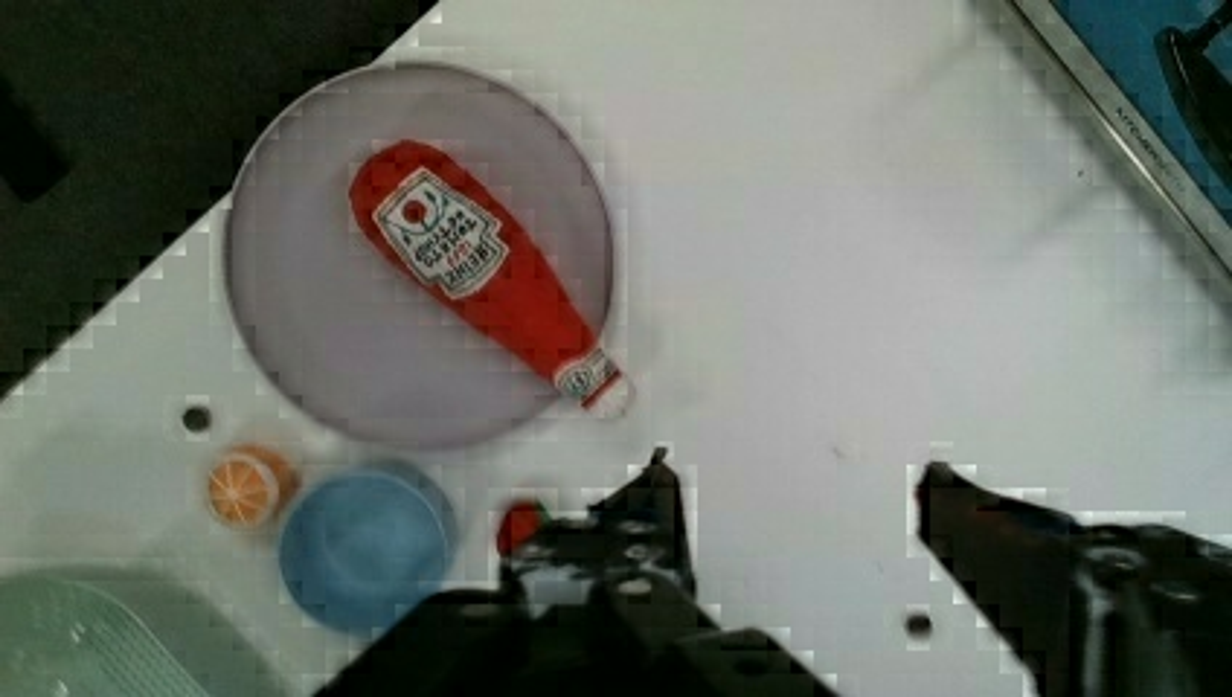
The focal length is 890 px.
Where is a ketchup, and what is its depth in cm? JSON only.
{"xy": [480, 268], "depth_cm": 53.7}
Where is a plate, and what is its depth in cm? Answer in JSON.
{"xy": [318, 318], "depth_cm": 56.9}
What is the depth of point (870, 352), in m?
0.584
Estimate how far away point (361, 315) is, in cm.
57.1
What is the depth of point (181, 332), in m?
0.572
